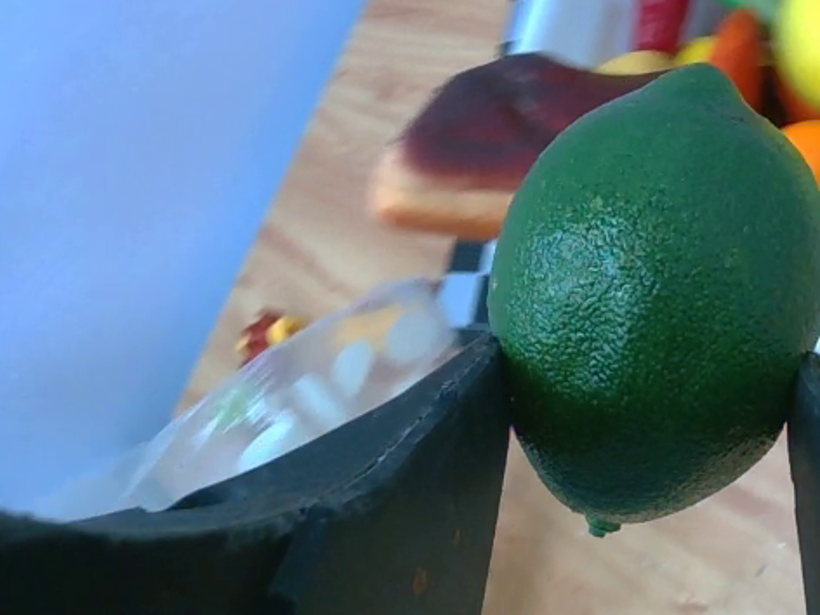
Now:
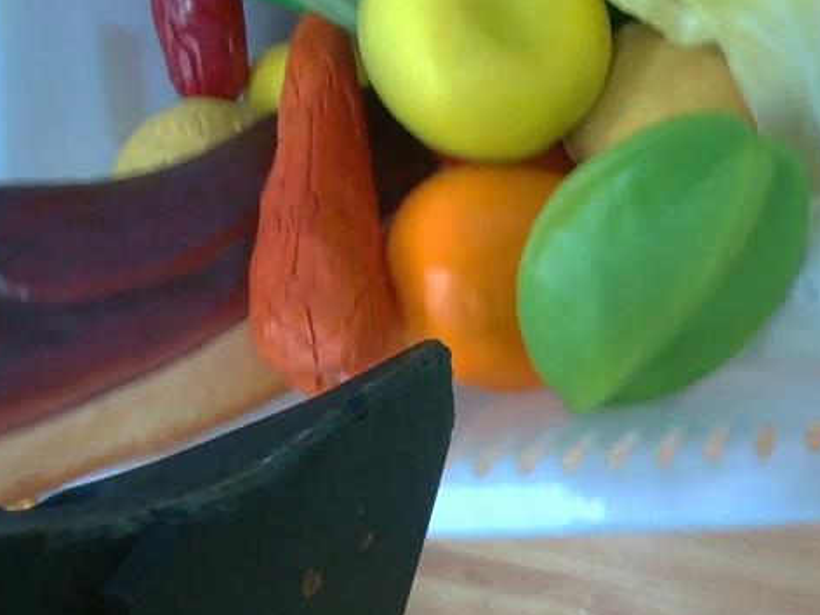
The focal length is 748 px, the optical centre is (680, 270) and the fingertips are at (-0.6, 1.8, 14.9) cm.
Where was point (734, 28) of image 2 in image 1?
out of view
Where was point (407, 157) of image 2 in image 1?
[778, 109]
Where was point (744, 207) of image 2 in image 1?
out of view
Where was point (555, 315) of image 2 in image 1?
out of view
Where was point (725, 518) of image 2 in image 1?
out of view
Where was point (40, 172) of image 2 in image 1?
[562, 58]
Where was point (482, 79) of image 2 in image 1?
out of view
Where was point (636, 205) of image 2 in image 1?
out of view
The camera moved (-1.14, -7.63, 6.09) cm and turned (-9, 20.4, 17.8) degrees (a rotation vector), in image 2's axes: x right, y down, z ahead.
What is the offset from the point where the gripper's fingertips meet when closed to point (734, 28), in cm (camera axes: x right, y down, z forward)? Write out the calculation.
In image 1: out of view, so can't triangulate
Depth by eye: about 20.1 cm
Right of the camera = (x - centre x) * depth / focal length = (734 - 680) * 20.1 / 748 = 1.5 cm
Down from the camera = (y - centre y) * depth / focal length = (28 - 270) * 20.1 / 748 = -6.5 cm
From the fingertips = (right, down, depth) - fingertips = (1.5, -6.5, 20.1) - (-0.6, 1.8, 14.9) = (2.1, -8.3, 5.2) cm
If I closed now, would that point be between the fingertips? no
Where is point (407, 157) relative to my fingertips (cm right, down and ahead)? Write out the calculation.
In image 1: (778, 109)
Lens distortion: small
Corrected for the turn = (778, 109) rotated by (9, -20.4, -17.8) degrees = (431, -7)
Disparity in y = -7 - 157 = -164 px
Pixels from centre = -7 - 270 = -277 px
Depth = (focal length * move down - pixels from centre * move ahead) / disparity = (748 * (-7.63) - (-277) * 6.09) / (-164) = (-5707.24 - (-1686.93)) / (-164) = -4020.31 / (-164) = 24.5 cm
Right of the camera = (x - centre x) * depth / focal length = (407 - 680) * 24.5 / 748 = -8.9 cm
Down from the camera = (y - centre y) * depth / focal length = (157 - 270) * 24.5 / 748 = -3.7 cm
From the fingertips = (right, down, depth) - fingertips = (-8.9, -3.7, 24.5) - (-0.6, 1.8, 14.9) = (-8.3, -5.5, 9.6) cm
If I closed now, would that point be between the fingertips? no
